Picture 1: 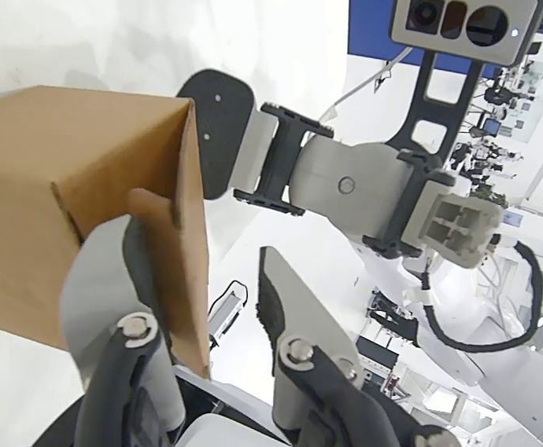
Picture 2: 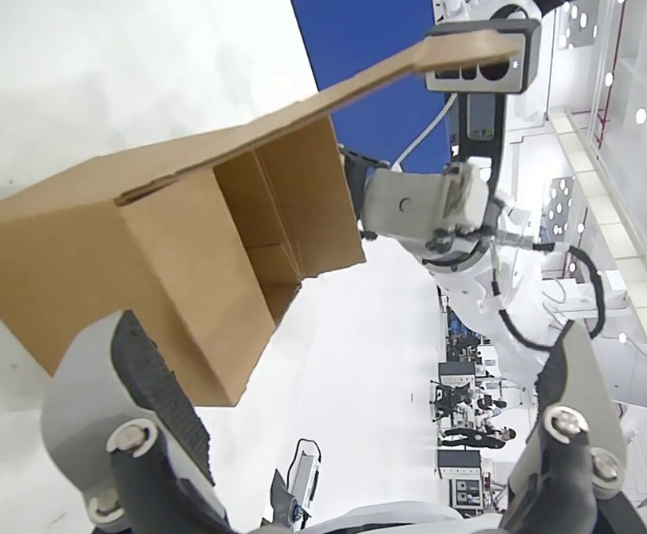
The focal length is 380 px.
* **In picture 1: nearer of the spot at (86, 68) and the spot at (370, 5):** The spot at (86, 68)
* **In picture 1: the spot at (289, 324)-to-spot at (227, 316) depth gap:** 68 inches
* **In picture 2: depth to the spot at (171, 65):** 10 inches
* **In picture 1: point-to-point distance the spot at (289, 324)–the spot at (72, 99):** 5 inches
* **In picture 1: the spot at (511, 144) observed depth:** 268 inches
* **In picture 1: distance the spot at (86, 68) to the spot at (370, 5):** 38 inches
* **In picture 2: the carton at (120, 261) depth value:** 5 inches
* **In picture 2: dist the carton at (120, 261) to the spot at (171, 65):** 7 inches
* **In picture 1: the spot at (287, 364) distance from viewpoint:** 3 inches
